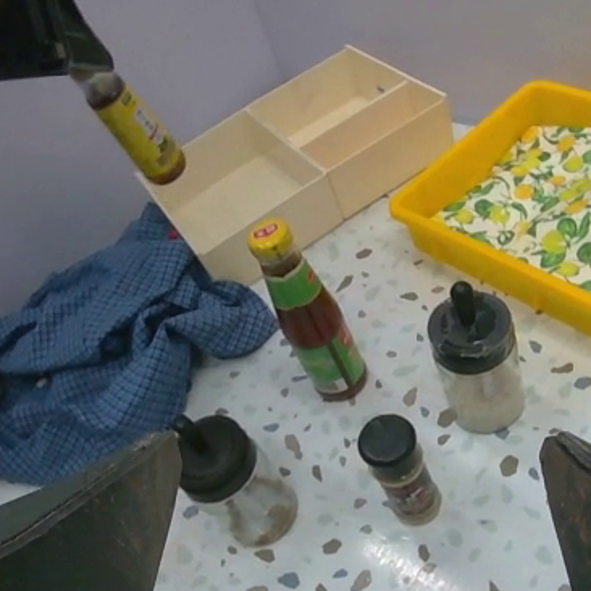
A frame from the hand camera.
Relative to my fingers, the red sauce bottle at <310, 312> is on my left.
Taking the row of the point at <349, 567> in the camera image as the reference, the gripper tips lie above it.
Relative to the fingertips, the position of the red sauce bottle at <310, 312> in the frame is higher.
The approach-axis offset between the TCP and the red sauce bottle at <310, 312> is 27.6 centimeters.
